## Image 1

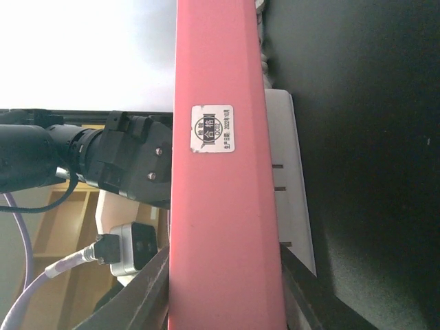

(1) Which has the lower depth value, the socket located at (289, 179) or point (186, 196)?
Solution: point (186, 196)
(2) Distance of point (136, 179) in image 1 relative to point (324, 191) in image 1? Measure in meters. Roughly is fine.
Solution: 0.14
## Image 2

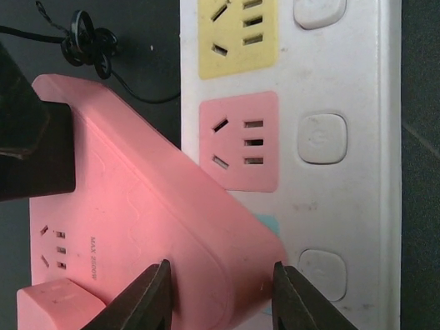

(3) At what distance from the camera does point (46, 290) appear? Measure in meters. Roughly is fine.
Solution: 0.12
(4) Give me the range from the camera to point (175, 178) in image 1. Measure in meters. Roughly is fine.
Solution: 0.08
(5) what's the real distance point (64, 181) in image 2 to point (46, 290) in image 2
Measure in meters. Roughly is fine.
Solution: 0.04
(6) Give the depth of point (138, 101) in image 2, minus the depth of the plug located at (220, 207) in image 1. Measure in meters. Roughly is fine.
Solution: 0.12
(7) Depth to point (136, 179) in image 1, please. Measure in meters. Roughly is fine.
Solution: 0.21
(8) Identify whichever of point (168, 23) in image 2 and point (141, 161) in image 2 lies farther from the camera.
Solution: point (168, 23) in image 2
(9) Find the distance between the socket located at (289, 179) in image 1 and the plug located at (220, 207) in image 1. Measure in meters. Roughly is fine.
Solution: 0.08
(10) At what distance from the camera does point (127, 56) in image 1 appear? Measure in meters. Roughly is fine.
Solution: 0.67
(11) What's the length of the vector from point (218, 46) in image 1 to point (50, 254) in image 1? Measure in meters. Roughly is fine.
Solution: 3.63
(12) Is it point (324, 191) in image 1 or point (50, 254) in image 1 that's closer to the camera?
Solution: point (324, 191) in image 1
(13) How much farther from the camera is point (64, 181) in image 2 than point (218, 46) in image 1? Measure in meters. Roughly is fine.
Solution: 0.03
